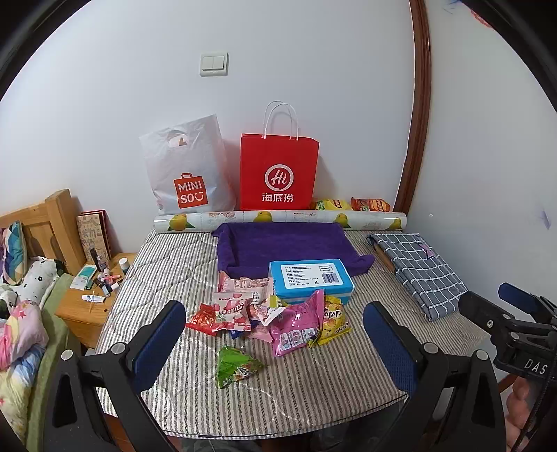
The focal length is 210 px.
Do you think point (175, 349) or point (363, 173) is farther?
point (363, 173)

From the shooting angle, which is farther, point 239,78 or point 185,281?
point 239,78

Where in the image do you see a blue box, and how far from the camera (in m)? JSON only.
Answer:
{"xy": [309, 280], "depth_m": 0.397}

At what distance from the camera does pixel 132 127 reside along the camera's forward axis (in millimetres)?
537

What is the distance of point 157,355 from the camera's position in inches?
2.83

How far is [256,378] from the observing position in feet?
0.918

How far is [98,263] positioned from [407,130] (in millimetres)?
1367

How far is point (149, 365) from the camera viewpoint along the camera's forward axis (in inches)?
2.53

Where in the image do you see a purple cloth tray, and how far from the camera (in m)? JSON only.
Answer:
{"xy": [282, 243], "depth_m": 0.596}

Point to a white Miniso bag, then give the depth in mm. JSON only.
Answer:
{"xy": [188, 173], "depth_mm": 533}

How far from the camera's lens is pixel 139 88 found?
18.46 inches

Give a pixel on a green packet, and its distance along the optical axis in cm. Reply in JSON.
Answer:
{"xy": [236, 368], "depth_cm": 25.9}

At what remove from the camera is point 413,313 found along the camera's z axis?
15.66 inches

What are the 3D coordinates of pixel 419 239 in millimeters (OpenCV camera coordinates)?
(504, -7, 622)

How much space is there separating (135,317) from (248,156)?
494 mm

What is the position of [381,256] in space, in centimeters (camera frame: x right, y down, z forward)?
(31.2, 4.4, 57.2)

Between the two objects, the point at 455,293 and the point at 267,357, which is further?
the point at 455,293

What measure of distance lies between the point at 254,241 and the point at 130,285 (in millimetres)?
350

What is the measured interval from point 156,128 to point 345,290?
73.2cm

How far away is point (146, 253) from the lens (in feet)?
1.674

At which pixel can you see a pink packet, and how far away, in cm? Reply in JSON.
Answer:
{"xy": [296, 325], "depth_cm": 31.6}

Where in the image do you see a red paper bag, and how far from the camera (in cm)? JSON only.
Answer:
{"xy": [278, 173], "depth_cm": 60.5}

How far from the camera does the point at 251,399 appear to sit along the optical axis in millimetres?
249
